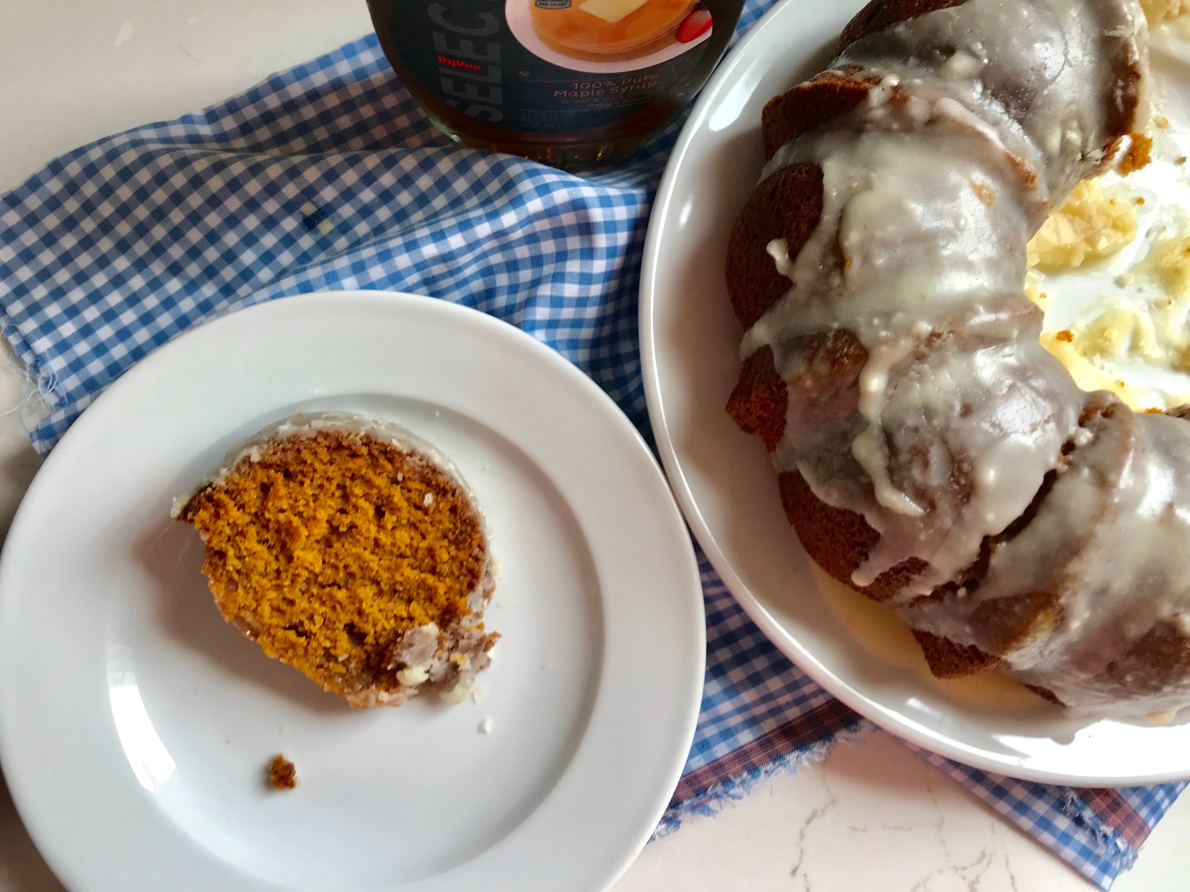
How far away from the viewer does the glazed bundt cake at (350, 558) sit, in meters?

0.29

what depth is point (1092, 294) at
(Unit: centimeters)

33

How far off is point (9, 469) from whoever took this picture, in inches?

12

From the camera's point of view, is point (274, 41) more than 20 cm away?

yes

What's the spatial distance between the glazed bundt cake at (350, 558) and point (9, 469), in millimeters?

107

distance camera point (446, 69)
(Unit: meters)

0.28

